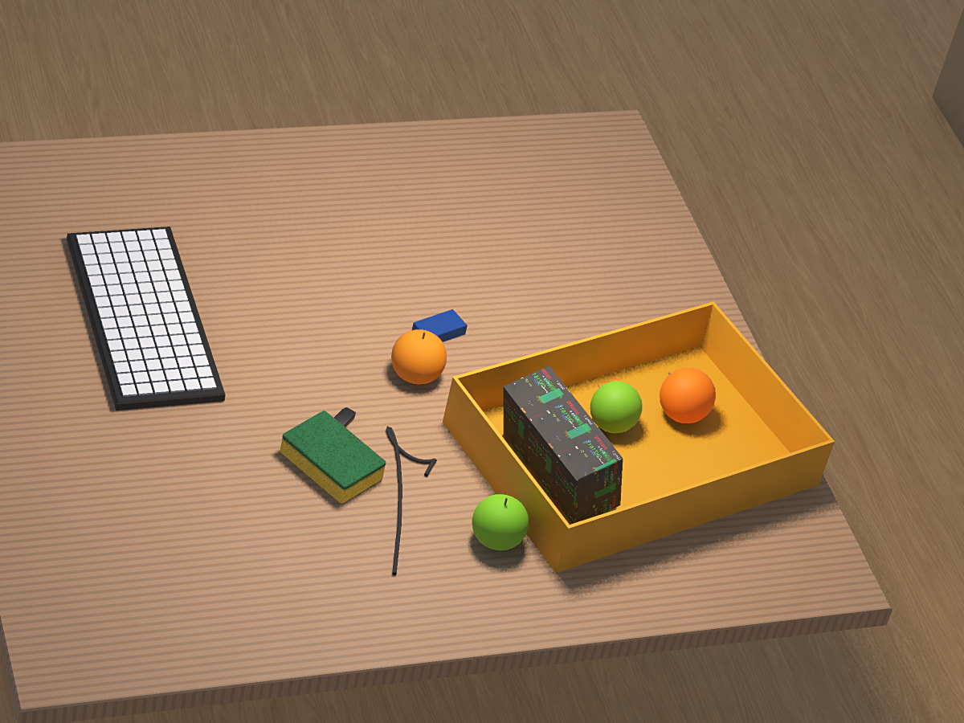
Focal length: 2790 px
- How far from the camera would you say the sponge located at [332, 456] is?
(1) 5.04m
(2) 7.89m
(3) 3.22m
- (3) 3.22m
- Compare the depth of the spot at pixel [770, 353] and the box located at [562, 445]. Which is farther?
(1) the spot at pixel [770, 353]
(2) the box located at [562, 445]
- (1) the spot at pixel [770, 353]
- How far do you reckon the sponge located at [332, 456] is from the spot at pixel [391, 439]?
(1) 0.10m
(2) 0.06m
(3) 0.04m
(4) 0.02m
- (1) 0.10m
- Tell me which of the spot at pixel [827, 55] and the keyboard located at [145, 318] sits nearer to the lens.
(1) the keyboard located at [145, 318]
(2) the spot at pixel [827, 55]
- (1) the keyboard located at [145, 318]
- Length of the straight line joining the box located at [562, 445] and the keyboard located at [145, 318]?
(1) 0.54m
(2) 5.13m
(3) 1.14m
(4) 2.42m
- (1) 0.54m
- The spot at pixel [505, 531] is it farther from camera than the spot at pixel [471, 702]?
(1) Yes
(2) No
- (2) No
